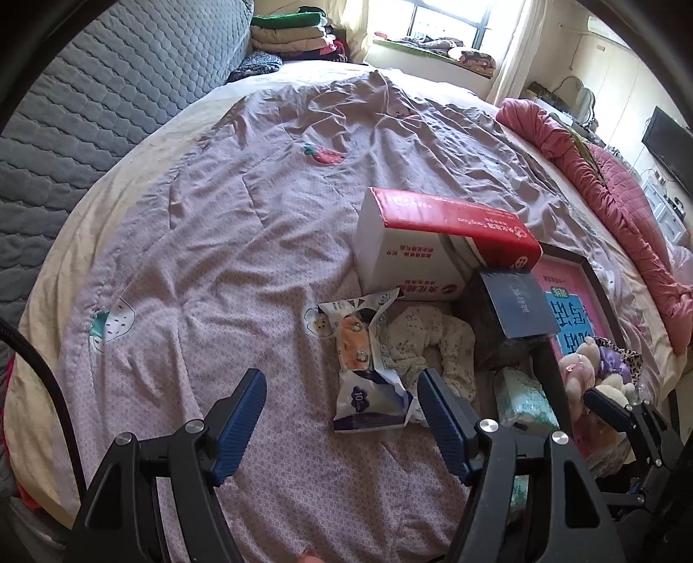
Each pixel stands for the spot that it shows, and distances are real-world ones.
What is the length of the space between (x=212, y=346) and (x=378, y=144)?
16.99 inches

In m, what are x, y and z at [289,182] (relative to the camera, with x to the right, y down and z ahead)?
(-0.073, -0.160, 0.323)

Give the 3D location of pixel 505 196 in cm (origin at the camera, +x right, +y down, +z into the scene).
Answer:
(29.9, -19.8, 39.9)

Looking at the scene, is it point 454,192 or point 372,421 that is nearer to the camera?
point 372,421

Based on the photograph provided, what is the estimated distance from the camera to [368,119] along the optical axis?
47.4 centimetres

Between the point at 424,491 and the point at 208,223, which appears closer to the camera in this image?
the point at 424,491

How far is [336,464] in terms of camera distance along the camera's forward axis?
158mm

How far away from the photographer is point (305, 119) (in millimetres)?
430

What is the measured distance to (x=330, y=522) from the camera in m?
0.133

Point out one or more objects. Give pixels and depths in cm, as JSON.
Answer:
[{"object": "bed", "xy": [182, 243], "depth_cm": 23.8}, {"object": "wrapper", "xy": [368, 373], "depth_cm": 17.4}]

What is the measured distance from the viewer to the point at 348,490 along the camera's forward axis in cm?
14.9

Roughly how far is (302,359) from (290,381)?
0.065 ft

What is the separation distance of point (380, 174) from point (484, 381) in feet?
1.028

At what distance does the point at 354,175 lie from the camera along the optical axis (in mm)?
361

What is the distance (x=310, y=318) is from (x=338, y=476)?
4.88 inches

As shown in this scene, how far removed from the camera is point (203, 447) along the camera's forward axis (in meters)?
0.067

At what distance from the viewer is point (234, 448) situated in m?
0.073

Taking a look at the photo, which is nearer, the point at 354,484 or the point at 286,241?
the point at 354,484
